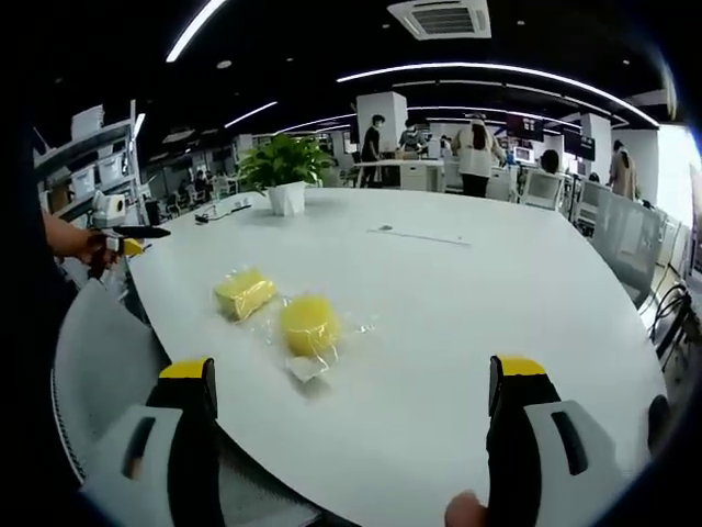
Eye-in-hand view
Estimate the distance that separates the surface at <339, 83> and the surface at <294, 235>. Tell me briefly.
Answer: My estimate is 487.0 cm.
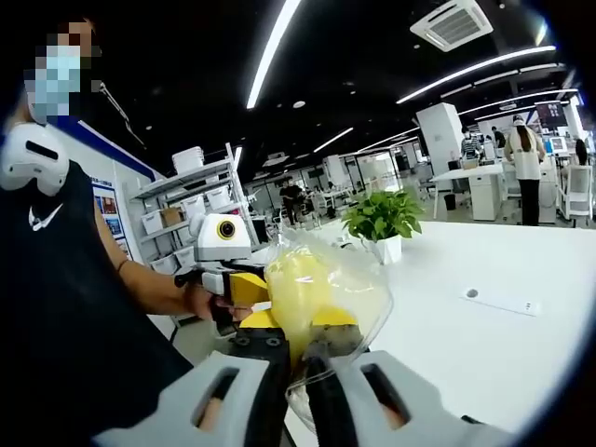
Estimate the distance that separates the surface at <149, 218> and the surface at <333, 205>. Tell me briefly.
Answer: My estimate is 475.2 cm.
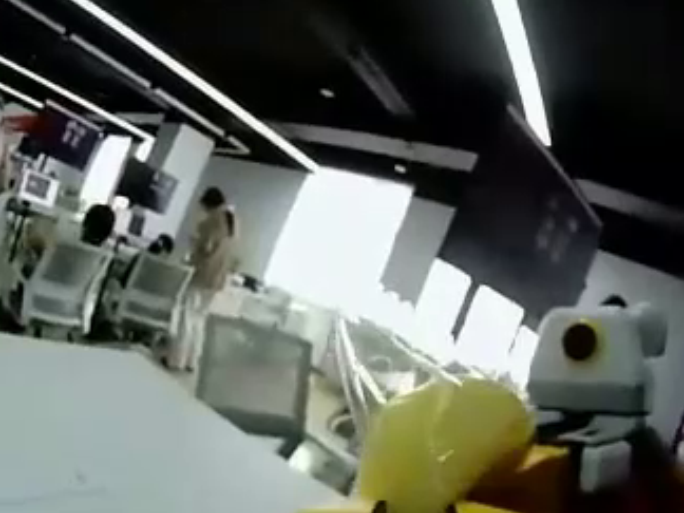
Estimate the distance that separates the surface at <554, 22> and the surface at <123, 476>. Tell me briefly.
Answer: My estimate is 251.6 cm.
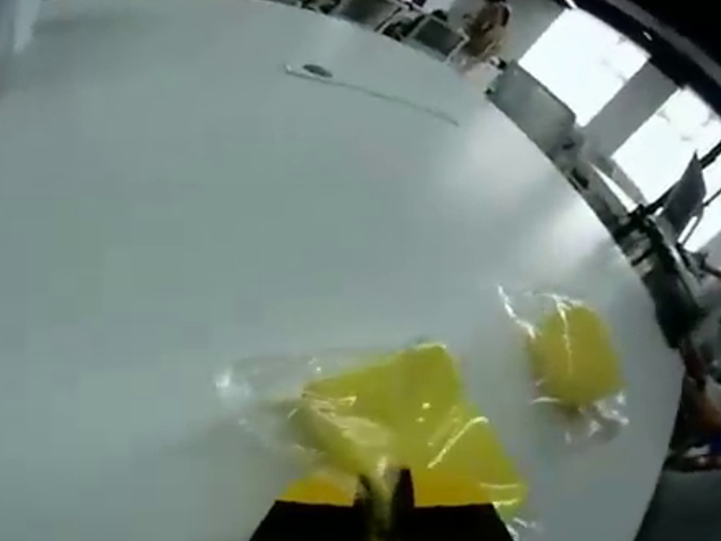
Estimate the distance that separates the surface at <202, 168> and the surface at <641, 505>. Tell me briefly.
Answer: My estimate is 44.6 cm.
